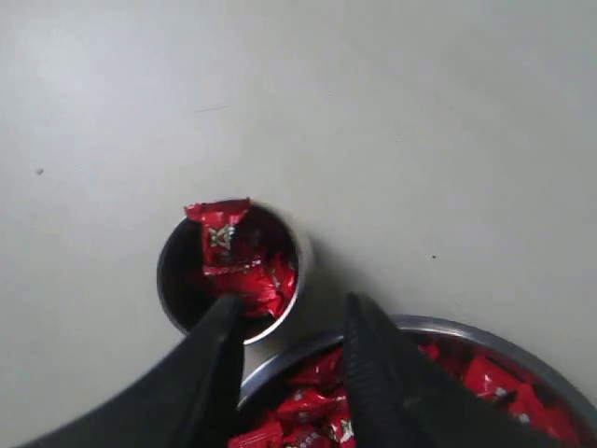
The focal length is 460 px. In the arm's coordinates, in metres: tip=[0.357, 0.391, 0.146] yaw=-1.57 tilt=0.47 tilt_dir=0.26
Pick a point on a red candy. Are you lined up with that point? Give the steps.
Red candy: at (488, 380)
Spot straight below the gripper: (324, 284)
Offset right in the picture ≈ 0.087 m
Offset up in the picture ≈ -0.046 m
Picture right, in the arm's axes = (cos(yaw), sin(yaw)) = (cos(-1.57), sin(-1.57)) = (0.001, -1.000)
Picture up, in the arm's axes = (-sin(yaw), cos(yaw)) = (1.000, 0.001)
Move = offset right × picture right + offset up × picture up = 0.087 × (0.001, -1.000) + (-0.046) × (1.000, 0.001) = (-0.046, -0.087) m
New position = tip + move = (0.357, 0.391) + (-0.046, -0.087) = (0.311, 0.304) m
Distance to move = √((-0.046)² + (-0.087)²) = 0.098 m
Lined up (within 0.02 m)? 0.098 ≥ 0.02, so no
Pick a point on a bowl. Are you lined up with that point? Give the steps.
Bowl: at (185, 303)
Spot straight below the gripper: (324, 284)
Offset right in the picture ≈ -0.062 m
Offset up in the picture ≈ -0.006 m
Picture right, in the arm's axes = (cos(yaw), sin(yaw)) = (cos(-1.57), sin(-1.57)) = (0.001, -1.000)
Picture up, in the arm's axes = (-sin(yaw), cos(yaw)) = (1.000, 0.001)
Move = offset right × picture right + offset up × picture up = -0.062 × (0.001, -1.000) + (-0.006) × (1.000, 0.001) = (-0.006, 0.062) m
New position = tip + move = (0.357, 0.391) + (-0.006, 0.062) = (0.351, 0.453) m
Distance to move = √((-0.006)² + 0.062²) = 0.062 m
Lined up (within 0.02 m)? 0.062 ≥ 0.02, so no
